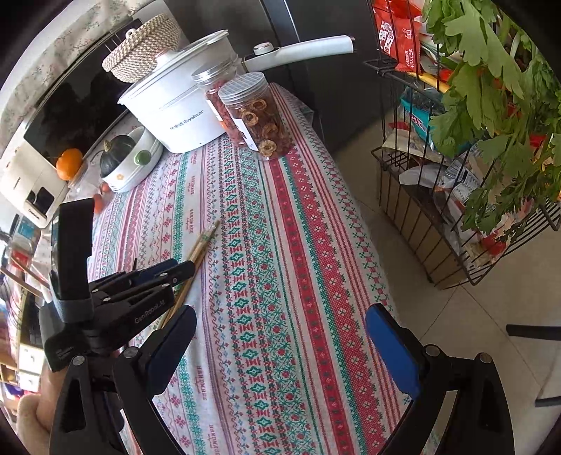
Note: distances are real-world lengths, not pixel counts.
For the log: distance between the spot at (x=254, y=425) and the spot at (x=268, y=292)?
about 0.137 m

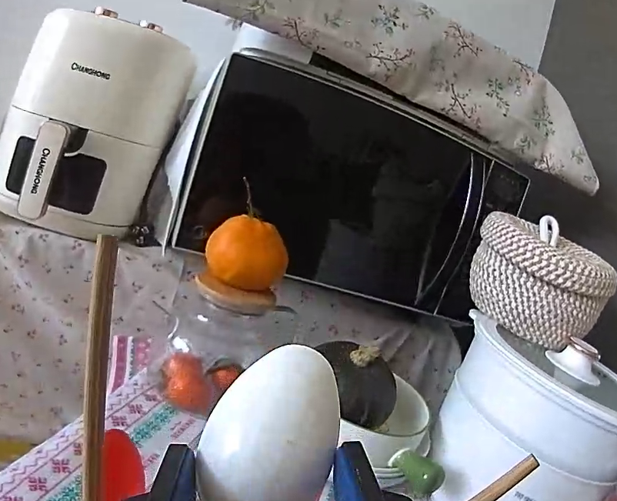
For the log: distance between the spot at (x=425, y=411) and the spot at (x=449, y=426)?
about 0.032 m

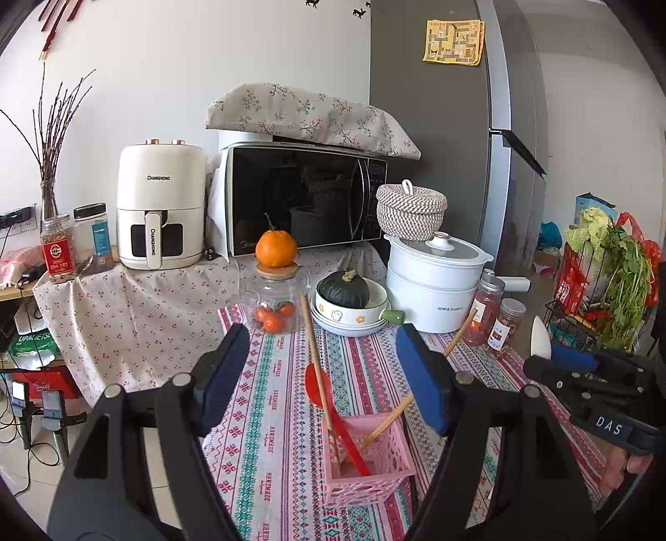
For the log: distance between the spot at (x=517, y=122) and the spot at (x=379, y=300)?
about 0.679 m

